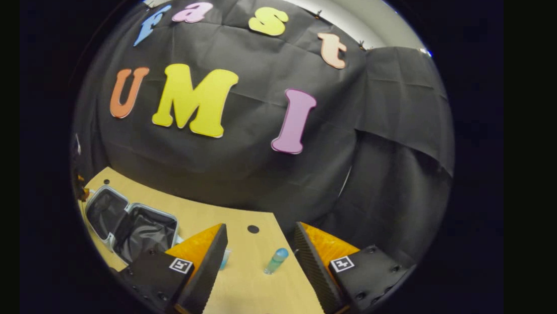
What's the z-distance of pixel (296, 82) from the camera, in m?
0.701

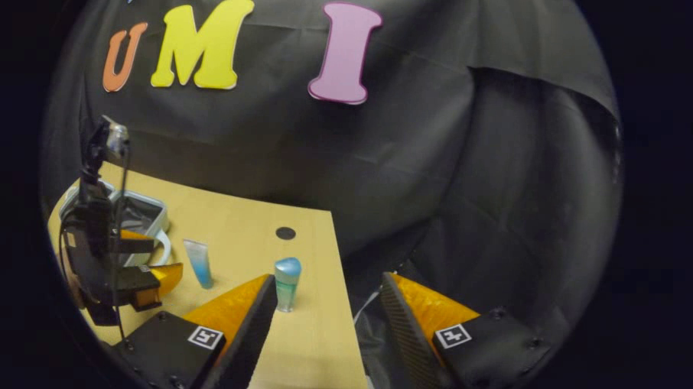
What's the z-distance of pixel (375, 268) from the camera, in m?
1.032

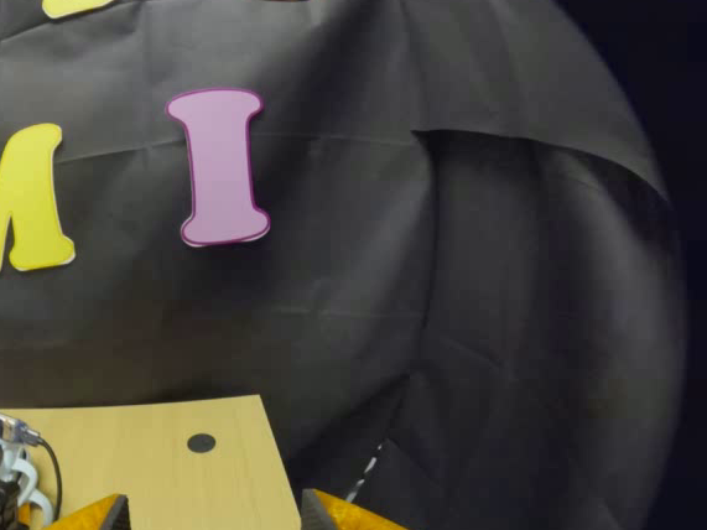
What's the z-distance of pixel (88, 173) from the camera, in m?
0.618

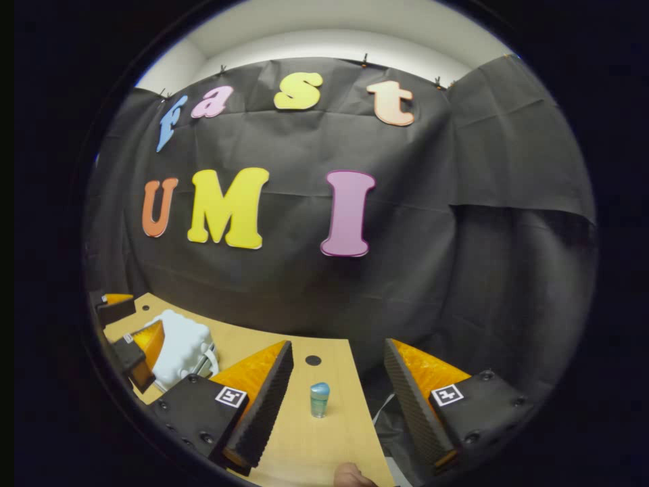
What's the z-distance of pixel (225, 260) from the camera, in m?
0.779

